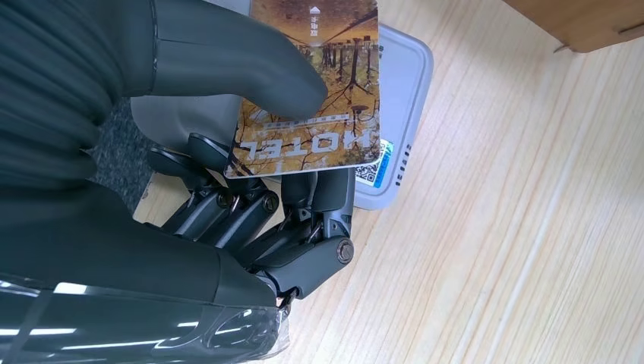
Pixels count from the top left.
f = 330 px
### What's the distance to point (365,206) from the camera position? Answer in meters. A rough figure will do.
Its depth is about 0.18 m.

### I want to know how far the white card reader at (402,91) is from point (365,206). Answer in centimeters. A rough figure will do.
Estimated: 7 cm.

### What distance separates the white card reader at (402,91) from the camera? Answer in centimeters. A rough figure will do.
Close to 19 cm.

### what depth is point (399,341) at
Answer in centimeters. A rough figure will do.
Approximately 20 cm.

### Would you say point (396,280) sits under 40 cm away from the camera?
yes

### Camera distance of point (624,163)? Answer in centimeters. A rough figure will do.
Point (624,163) sits about 23 cm away.

